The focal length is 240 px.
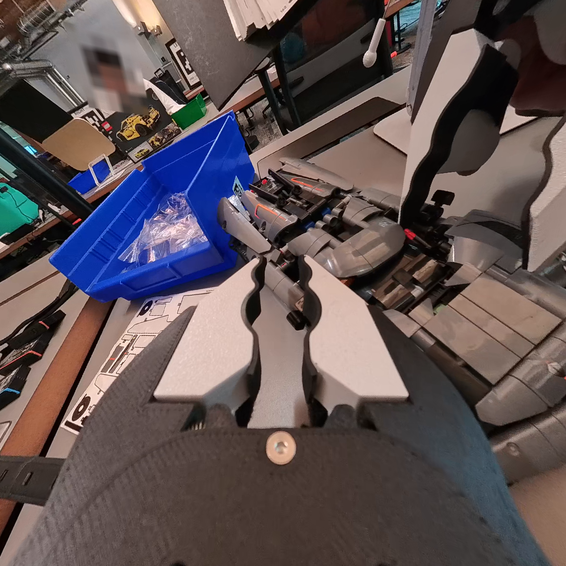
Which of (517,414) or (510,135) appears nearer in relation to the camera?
(517,414)

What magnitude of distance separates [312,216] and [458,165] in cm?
9.8

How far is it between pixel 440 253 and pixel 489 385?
7.8 centimetres

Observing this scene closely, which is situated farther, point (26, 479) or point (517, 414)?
point (26, 479)

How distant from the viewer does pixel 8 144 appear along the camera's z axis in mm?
561

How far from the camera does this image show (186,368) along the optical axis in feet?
0.228

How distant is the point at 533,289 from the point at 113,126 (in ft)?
6.693

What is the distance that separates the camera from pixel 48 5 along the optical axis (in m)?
4.469

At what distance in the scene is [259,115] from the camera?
11.612ft

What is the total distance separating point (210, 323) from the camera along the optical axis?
3.36 inches

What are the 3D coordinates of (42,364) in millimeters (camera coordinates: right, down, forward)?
(-280, 95, 277)

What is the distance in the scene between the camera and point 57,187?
63.8 centimetres

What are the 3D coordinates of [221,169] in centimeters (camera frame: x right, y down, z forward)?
(-8.0, -14.8, 30.8)

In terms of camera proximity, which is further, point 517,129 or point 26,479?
point 517,129

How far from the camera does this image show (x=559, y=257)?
4.47 inches

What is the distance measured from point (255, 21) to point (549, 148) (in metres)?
0.235

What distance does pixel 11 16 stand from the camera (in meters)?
4.499

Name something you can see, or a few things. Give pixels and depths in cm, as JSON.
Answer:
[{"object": "white printed sheet", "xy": [128, 343], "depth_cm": 28.9}, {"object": "blue bin", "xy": [214, 171], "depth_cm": 28.5}, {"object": "small black pin", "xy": [295, 319], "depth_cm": 14.4}]
